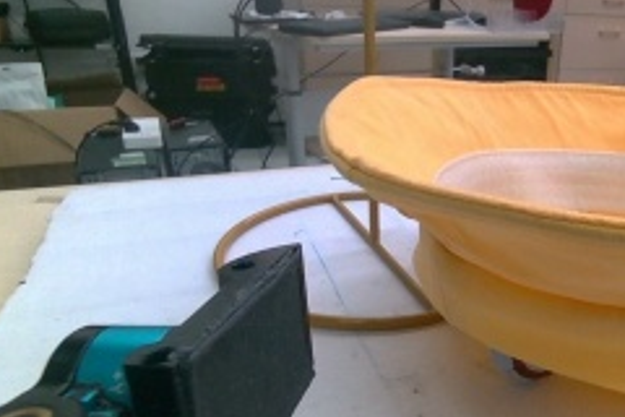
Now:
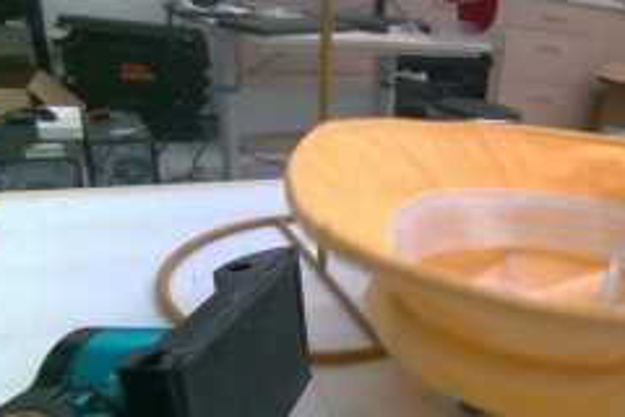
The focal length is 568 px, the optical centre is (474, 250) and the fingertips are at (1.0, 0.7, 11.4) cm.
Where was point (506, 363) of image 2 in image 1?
[563, 308]
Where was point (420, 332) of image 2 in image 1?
[465, 279]
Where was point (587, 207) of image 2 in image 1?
out of view
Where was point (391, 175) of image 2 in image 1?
[438, 132]
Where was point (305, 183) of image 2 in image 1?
[343, 129]
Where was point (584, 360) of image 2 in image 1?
out of view
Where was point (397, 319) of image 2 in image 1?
[441, 268]
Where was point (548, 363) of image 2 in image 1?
[609, 306]
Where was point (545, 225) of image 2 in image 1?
[605, 186]
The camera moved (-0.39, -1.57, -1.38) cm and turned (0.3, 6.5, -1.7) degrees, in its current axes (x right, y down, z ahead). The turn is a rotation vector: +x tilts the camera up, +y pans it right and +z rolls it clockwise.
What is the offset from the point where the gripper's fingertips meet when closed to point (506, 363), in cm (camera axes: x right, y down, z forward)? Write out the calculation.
Same point in image 1: (563, 308)
Lens distortion: small
With the camera's turn undone = (563, 308) rotated by (-0.3, -6.5, 1.7) degrees = (496, 312)
Shift in y = 312 − 363 = -51 px
Pixels from centre = 312 − 250 = 62 px
Depth = (focal length × move down − pixels from centre × move ahead) / shift = (568 × (-1.57) − 62 × (-1.38)) / (-51) = (-891.76 − (-85.56)) / (-51) = -806.2 / (-51) = 15.8 cm
Right of the camera = (x − centre x) × depth / focal length = (506 − 474) × 15.8 / 568 = 0.9 cm
Down from the camera = (y − centre y) × depth / focal length = (363 − 250) × 15.8 / 568 = 3.1 cm
Offset = (right, down, depth) − fingertips = (0.9, 3.1, 15.8) − (1.0, 0.7, 11.4) = (-0.1, 2.4, 4.4) cm
If I closed now, would that point be between the fingertips? no
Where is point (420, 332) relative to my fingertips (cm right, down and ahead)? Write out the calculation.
Same point in image 1: (465, 279)
Lens distortion: small
With the camera's turn undone = (465, 279) rotated by (-0.3, -6.5, 1.7) degrees = (399, 281)
Shift in y = 281 − 332 = -51 px
Pixels from centre = 281 − 250 = 31 px
Depth = (focal length × move down − pixels from centre × move ahead) / shift = (568 × (-1.57) − 31 × (-1.38)) / (-51) = (-891.76 − (-42.78)) / (-51) = -848.98 / (-51) = 16.6 cm
Right of the camera = (x − centre x) × depth / focal length = (420 − 474) × 16.6 / 568 = -1.6 cm
Down from the camera = (y − centre y) × depth / focal length = (332 − 250) × 16.6 / 568 = 2.4 cm
Offset = (right, down, depth) − fingertips = (-1.6, 2.4, 16.6) − (1.0, 0.7, 11.4) = (-2.6, 1.7, 5.2) cm
If I closed now, would that point be between the fingertips? no
